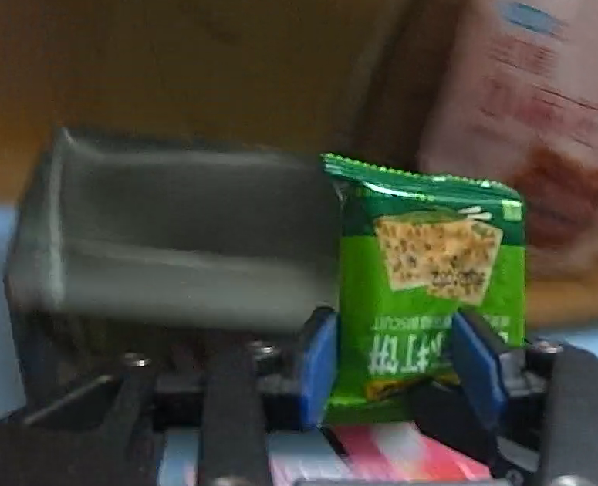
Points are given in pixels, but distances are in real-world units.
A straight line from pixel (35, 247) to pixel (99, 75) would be sixteen centimetres long.
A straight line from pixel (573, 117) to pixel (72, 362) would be thirty-six centimetres long.
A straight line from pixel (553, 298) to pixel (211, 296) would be thirty centimetres long.
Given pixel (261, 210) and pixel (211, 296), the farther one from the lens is pixel (261, 210).
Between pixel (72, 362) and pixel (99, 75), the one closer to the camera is pixel (72, 362).
